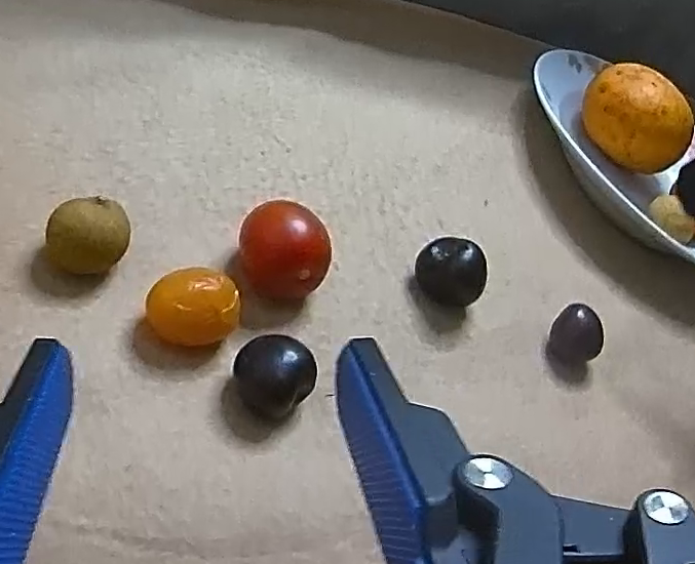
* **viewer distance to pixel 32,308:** 17 cm
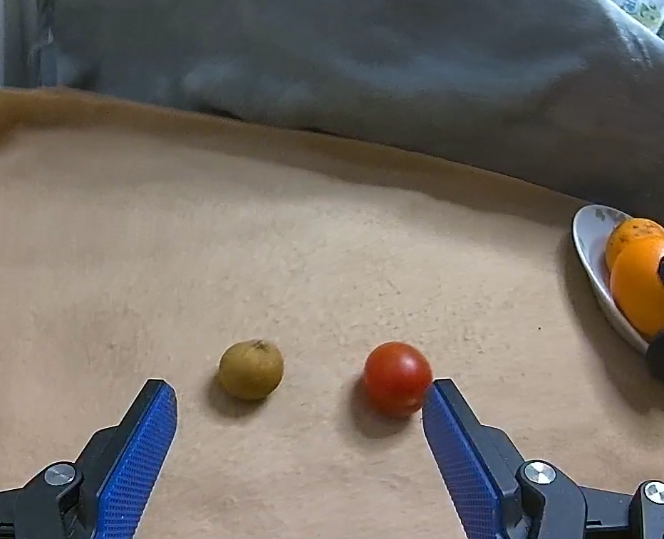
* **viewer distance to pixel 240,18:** 24 cm
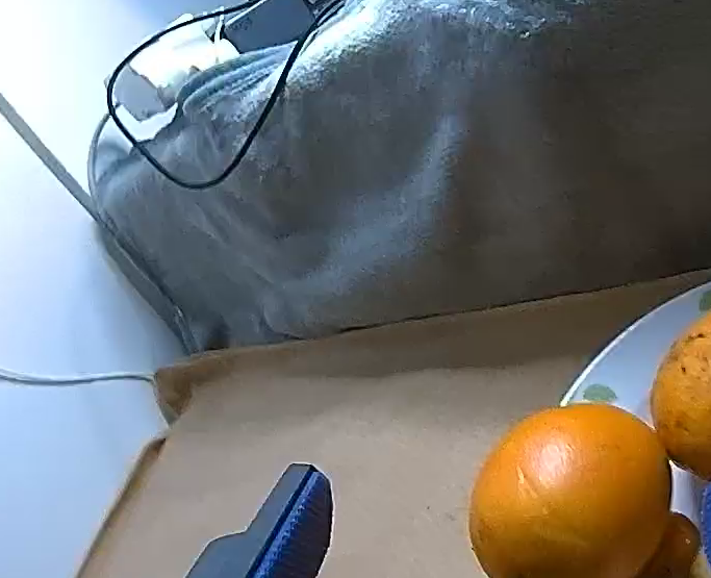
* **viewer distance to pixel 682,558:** 19 cm
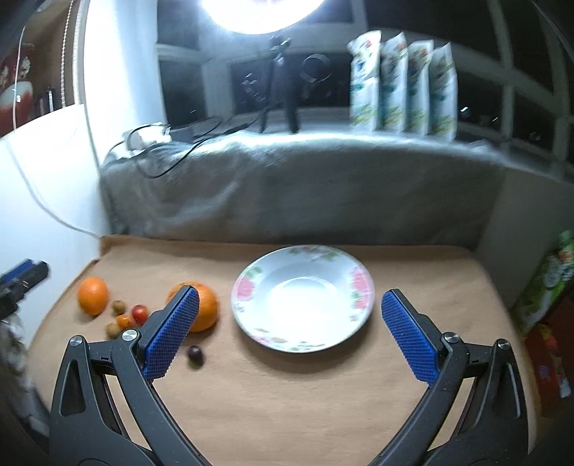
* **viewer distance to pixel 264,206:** 33 cm
